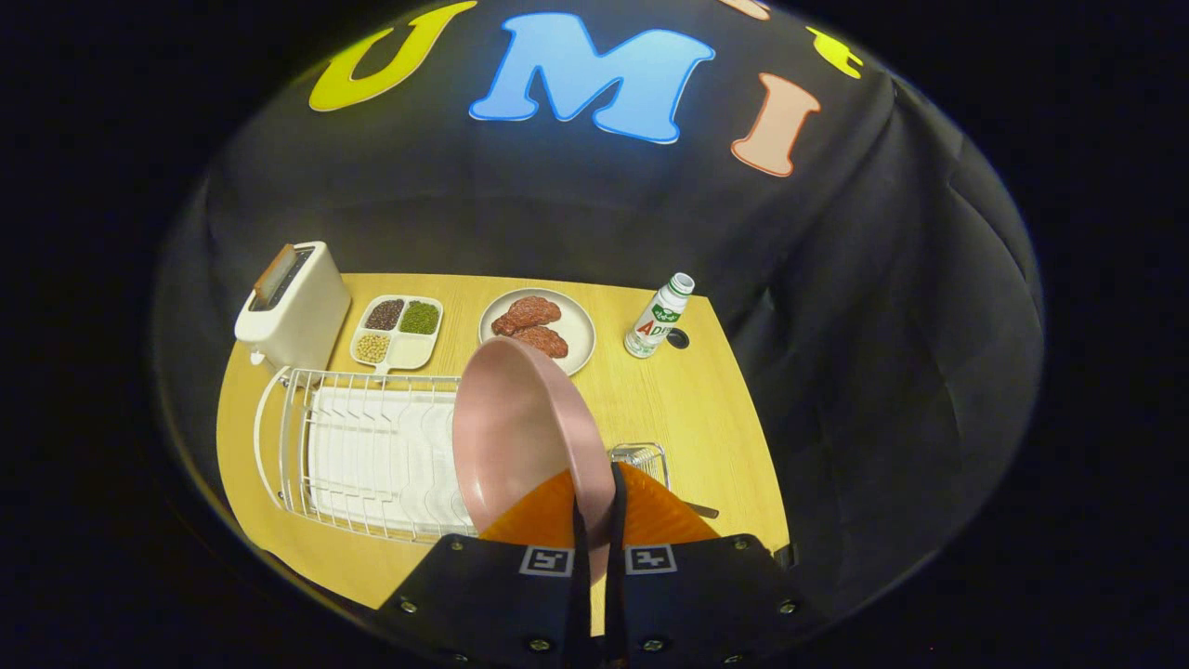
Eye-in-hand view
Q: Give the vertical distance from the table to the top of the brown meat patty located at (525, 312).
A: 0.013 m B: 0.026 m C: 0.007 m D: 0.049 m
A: B
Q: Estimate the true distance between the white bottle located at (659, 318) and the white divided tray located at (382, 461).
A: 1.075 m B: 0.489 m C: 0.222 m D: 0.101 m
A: B
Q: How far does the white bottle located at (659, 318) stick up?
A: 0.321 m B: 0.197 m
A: B
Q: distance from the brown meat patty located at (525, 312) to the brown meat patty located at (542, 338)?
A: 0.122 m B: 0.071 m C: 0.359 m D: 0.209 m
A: B
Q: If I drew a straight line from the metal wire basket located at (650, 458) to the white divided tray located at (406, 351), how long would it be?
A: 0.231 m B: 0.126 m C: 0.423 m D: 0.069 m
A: C
